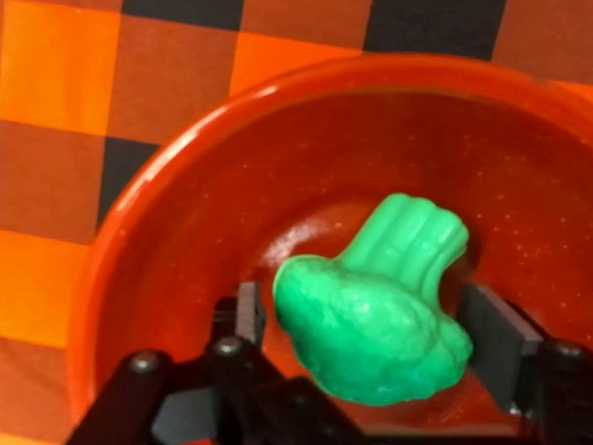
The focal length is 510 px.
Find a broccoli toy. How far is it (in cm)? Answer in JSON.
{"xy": [375, 309], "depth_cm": 12.8}
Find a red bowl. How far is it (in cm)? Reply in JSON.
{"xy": [151, 172], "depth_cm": 12.4}
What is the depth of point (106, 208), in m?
0.184
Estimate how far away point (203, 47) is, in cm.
17.0
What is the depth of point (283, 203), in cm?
16.4
